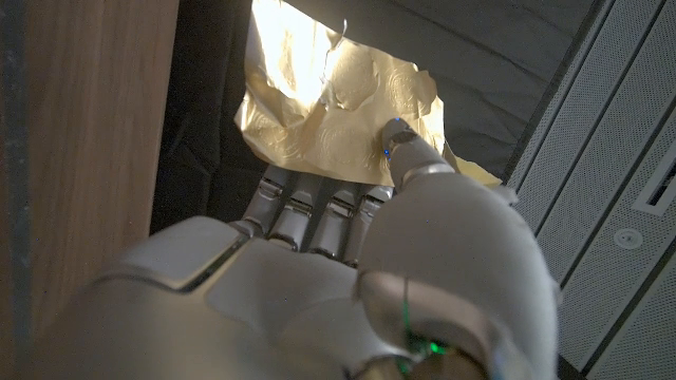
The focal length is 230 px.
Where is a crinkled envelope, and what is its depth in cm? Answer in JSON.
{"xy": [330, 86], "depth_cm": 13.1}
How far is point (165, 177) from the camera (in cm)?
49.8
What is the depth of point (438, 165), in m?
0.086
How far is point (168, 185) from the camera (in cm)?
50.3
